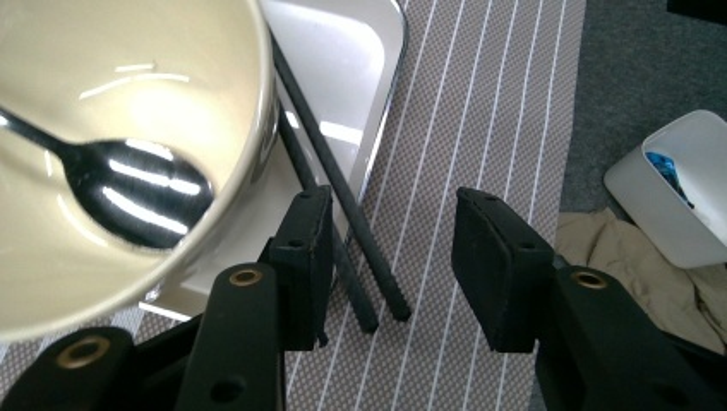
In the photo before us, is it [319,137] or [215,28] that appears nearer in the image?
[215,28]

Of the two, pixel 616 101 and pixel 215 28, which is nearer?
pixel 215 28

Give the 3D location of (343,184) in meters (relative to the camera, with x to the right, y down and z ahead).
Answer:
(-0.008, -0.009, 0.153)

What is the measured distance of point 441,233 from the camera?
0.154m

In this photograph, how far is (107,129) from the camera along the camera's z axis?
5.99 inches

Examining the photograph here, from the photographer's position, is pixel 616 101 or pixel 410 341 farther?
pixel 616 101

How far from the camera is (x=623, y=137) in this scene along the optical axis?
0.825 meters

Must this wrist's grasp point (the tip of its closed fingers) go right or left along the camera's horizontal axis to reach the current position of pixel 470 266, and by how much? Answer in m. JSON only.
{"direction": "right", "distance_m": 0.018}

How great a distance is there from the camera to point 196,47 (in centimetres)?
13.9

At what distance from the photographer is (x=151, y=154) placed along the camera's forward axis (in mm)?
128

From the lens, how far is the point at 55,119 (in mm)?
144

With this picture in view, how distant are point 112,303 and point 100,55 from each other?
113mm

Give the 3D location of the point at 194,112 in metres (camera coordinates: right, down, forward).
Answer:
(-0.071, -0.040, 0.158)

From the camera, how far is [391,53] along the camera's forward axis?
0.542 ft

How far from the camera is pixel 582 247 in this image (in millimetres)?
750

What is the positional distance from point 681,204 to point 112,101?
2.779ft

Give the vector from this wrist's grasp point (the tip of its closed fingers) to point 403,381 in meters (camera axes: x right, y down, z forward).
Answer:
(0.007, 0.060, 0.027)

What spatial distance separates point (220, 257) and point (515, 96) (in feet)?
0.484

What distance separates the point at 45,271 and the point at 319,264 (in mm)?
103

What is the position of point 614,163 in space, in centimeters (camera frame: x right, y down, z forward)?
(55.2, -9.2, 81.0)

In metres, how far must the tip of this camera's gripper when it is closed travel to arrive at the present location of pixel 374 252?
0.039

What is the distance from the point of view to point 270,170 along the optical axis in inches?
6.23

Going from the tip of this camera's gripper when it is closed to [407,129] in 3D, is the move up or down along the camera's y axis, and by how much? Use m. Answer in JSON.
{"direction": "up", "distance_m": 0.040}

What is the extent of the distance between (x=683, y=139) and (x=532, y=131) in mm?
825

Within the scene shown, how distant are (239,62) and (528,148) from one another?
12.6 cm

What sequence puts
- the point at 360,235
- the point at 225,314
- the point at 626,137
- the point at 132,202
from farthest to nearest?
1. the point at 626,137
2. the point at 360,235
3. the point at 132,202
4. the point at 225,314

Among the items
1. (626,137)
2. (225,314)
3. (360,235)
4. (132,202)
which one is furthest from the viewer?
(626,137)
